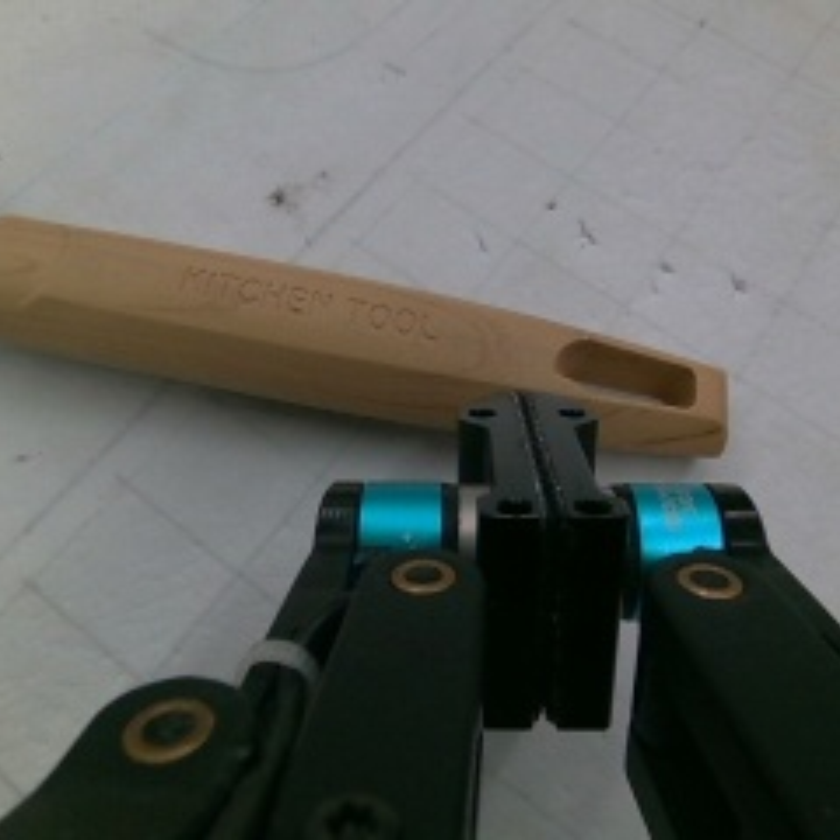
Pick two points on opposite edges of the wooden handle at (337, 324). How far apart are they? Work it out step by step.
Actual span ≈ 2.0 cm
Endpoints: (322, 407), (347, 277)
Apparent span = sqrt((347 - 322)^2 + (407 - 277)^2) = 132 px
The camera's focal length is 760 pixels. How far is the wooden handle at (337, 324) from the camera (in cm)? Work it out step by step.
Depth = focal length * actual span / apparent span = 760 * 2.0 / 132 = 11.5 cm
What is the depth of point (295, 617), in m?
0.07
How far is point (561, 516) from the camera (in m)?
0.08
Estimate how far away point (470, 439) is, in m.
0.09
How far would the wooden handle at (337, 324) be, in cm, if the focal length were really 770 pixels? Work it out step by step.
Depth = focal length * actual span / apparent span = 770 * 2.0 / 132 = 11.7 cm
